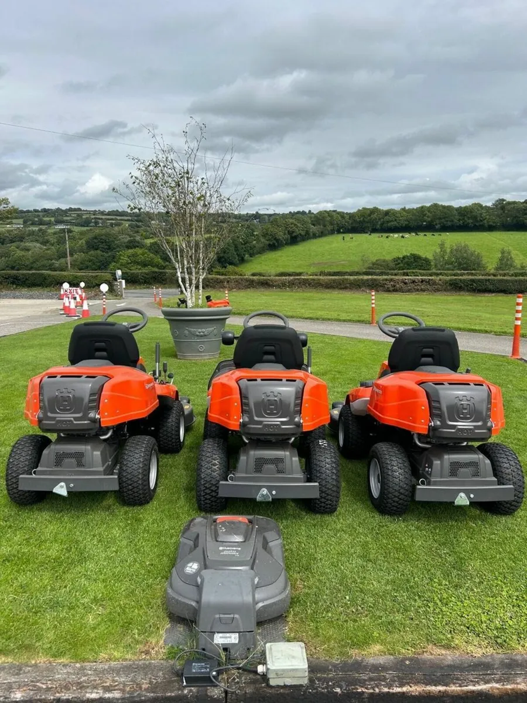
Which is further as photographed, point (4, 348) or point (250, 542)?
point (4, 348)

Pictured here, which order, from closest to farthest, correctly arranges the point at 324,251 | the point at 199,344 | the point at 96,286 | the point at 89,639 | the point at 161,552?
the point at 89,639 → the point at 161,552 → the point at 199,344 → the point at 96,286 → the point at 324,251

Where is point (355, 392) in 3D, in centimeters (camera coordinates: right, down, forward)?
(88, 40, 473)

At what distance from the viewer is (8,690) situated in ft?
7.07

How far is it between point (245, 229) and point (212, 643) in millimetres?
11400

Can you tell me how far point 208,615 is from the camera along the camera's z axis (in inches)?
91.2

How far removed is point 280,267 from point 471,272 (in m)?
21.9

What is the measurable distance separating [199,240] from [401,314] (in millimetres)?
6490

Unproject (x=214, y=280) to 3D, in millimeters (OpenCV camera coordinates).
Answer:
(-3299, -4761, 33281)

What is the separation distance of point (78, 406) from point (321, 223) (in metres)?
65.1

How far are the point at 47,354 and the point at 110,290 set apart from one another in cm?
2615

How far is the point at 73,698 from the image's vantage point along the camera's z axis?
2.13 meters

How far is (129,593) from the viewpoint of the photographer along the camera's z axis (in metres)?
2.79

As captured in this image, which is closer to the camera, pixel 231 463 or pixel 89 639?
pixel 89 639

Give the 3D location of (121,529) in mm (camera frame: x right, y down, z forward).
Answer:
(-995, 1245, 3455)

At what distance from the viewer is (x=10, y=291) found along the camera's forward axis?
3659 cm

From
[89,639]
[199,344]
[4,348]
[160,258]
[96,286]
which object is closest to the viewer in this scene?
[89,639]

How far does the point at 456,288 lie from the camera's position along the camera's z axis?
2902cm

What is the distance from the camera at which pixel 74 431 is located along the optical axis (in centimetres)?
344

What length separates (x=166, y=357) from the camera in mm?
9602

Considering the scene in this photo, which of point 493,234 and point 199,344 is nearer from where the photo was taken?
point 199,344

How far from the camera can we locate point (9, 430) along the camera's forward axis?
18.0 ft

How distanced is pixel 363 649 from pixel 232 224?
9.54m
